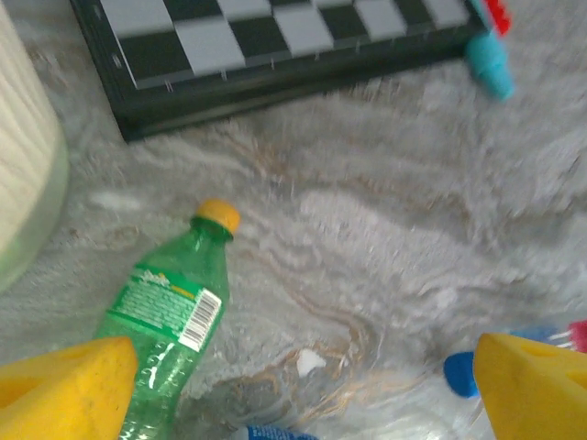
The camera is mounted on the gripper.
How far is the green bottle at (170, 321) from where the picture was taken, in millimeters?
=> 188 millimeters.
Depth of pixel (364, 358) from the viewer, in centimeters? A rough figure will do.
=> 27 centimeters.
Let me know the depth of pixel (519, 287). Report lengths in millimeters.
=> 333 millimeters.
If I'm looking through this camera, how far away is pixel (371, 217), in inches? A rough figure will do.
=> 12 inches.
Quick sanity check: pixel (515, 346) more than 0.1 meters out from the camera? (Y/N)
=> N.
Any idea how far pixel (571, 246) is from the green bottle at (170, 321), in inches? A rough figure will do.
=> 15 inches.
